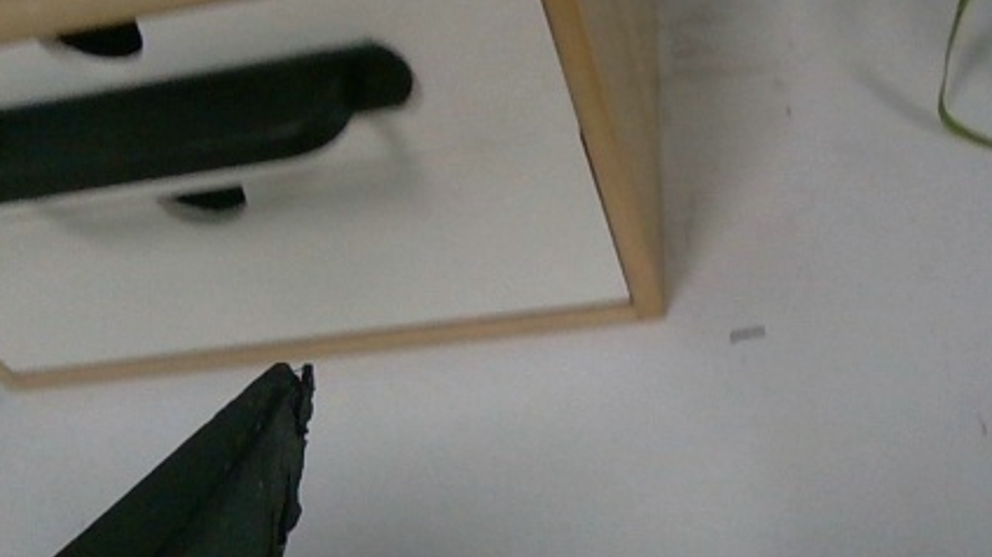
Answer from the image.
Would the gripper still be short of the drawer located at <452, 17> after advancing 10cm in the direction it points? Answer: Yes.
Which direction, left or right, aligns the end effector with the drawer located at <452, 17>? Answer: Left.
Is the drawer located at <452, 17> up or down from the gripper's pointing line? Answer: Down.
